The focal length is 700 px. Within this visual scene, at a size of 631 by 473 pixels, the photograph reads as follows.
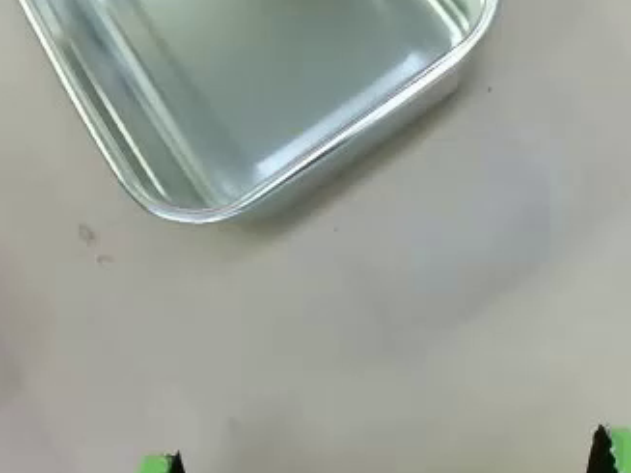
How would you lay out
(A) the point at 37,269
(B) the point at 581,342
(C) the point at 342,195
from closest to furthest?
1. (B) the point at 581,342
2. (C) the point at 342,195
3. (A) the point at 37,269

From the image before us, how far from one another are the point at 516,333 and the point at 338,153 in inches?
3.39

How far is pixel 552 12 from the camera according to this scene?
0.784 feet

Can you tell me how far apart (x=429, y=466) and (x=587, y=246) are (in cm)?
9.3

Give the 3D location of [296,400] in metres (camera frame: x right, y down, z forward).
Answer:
(-0.007, 0.057, 0.240)

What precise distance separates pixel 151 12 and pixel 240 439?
0.554 ft

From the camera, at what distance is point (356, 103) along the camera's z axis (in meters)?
0.25

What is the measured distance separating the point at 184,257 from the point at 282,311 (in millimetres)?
42

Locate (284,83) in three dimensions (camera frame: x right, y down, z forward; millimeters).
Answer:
(-11, -56, 253)

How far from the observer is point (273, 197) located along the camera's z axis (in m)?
0.21

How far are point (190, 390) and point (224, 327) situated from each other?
0.089 feet

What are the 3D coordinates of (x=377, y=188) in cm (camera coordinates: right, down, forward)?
(2.2, -1.7, 24.4)

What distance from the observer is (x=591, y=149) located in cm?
23.0

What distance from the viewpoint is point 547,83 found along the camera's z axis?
236mm

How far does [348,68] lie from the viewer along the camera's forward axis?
0.817ft

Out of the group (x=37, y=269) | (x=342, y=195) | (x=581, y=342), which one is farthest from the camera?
(x=37, y=269)

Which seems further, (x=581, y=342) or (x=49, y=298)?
(x=49, y=298)

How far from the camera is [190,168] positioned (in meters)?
0.25

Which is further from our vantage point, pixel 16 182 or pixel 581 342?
pixel 16 182

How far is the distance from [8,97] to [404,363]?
0.653ft

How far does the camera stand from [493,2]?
18.8 centimetres

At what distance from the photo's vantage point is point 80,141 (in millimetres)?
270

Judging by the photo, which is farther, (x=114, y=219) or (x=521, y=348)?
(x=114, y=219)
